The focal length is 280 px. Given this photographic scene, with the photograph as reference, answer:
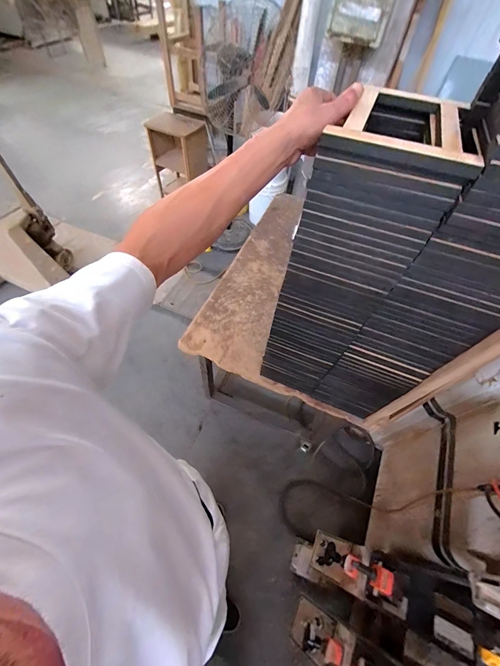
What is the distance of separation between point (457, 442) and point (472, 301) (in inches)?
28.88

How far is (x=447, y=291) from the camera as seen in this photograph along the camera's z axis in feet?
1.463

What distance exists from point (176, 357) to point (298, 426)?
2.668 ft

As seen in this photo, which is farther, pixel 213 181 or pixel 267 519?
pixel 267 519

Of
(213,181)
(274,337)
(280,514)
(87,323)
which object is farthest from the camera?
(280,514)

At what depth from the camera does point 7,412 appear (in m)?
0.180

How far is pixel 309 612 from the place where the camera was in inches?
40.17

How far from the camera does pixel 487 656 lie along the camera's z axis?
0.423 metres

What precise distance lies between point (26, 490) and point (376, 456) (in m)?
1.672

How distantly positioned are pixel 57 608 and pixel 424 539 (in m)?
1.166

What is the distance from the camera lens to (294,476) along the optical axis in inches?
57.55

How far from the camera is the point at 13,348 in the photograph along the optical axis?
0.662 feet

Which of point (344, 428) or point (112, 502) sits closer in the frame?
point (112, 502)

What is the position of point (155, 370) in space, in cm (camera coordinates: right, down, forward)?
(-55.4, 22.3, 162.7)

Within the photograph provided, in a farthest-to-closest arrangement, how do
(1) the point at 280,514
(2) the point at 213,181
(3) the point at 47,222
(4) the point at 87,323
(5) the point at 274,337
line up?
(3) the point at 47,222 → (1) the point at 280,514 → (5) the point at 274,337 → (2) the point at 213,181 → (4) the point at 87,323

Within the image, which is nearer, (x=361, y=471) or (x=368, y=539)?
(x=368, y=539)

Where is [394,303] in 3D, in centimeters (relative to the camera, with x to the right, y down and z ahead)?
(26.0, -5.4, 49.6)

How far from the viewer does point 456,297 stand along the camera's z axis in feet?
1.475

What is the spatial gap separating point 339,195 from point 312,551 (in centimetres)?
136.7

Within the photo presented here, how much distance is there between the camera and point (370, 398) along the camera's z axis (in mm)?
782

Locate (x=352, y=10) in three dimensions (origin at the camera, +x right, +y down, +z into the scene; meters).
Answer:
(0.598, -1.881, 1.612)

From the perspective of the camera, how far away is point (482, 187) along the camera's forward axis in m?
0.312

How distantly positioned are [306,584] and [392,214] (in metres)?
1.458
